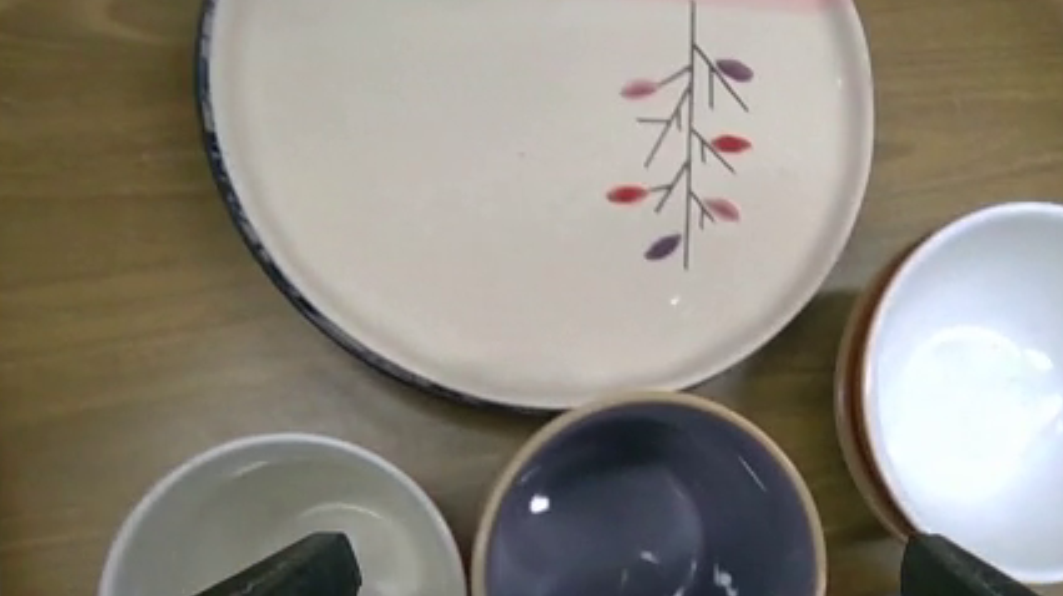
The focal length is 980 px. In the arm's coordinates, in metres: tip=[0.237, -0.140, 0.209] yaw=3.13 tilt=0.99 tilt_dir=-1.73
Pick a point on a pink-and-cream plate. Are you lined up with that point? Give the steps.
Pink-and-cream plate: at (537, 73)
Going straight down, the gripper lands at: (531, 545)
Gap right in the picture ≈ -0.003 m
Gap up in the picture ≈ 0.151 m
Picture right, in the arm's axes = (cos(yaw), sin(yaw)) = (cos(3.13), sin(3.13)) = (-1.000, 0.012)
Picture up, in the arm's axes = (-sin(yaw), cos(yaw)) = (-0.012, -1.000)
Move = gap right · picture right + gap up · picture up = -0.003 · (-1.000, 0.012) + 0.151 · (-0.012, -1.000) = (0.001, -0.151) m
Goal = tip + move = (0.237, -0.140) + (0.001, -0.151) = (0.238, -0.291) m
Distance to move = √(0.001² + (-0.151)²) = 0.151 m
Lined up (within 0.02 m)? 0.151 ≥ 0.02, so no
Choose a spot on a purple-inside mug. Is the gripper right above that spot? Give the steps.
Purple-inside mug: at (647, 557)
Going straight down, the gripper lands at: (531, 545)
Gap right in the picture ≈ 0.040 m
Gap up in the picture ≈ -0.005 m
Picture right, in the arm's axes = (cos(yaw), sin(yaw)) = (cos(3.13), sin(3.13)) = (-1.000, 0.012)
Picture up, in the arm's axes = (-sin(yaw), cos(yaw)) = (-0.012, -1.000)
Move = gap right · picture right + gap up · picture up = 0.040 · (-1.000, 0.012) + (-0.005) · (-0.012, -1.000) = (-0.040, 0.005) m
Goal = tip + move = (0.237, -0.140) + (-0.040, 0.005) = (0.197, -0.135) m
Distance to move = √((-0.040)² + 0.005²) = 0.040 m
Lined up (within 0.02 m)? 0.040 ≥ 0.02, so no
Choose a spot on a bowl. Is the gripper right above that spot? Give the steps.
Bowl: at (1029, 390)
Going straight down, the gripper lands at: (531, 545)
Gap right in the picture ≈ 0.166 m
Gap up in the picture ≈ 0.052 m
Picture right, in the arm's axes = (cos(yaw), sin(yaw)) = (cos(3.13), sin(3.13)) = (-1.000, 0.012)
Picture up, in the arm's axes = (-sin(yaw), cos(yaw)) = (-0.012, -1.000)
Move = gap right · picture right + gap up · picture up = 0.166 · (-1.000, 0.012) + 0.052 · (-0.012, -1.000) = (-0.167, -0.050) m
Goal = tip + move = (0.237, -0.140) + (-0.167, -0.050) = (0.070, -0.190) m
Distance to move = √((-0.167)² + (-0.050)²) = 0.174 m
Lined up (within 0.02 m)? 0.174 ≥ 0.02, so no
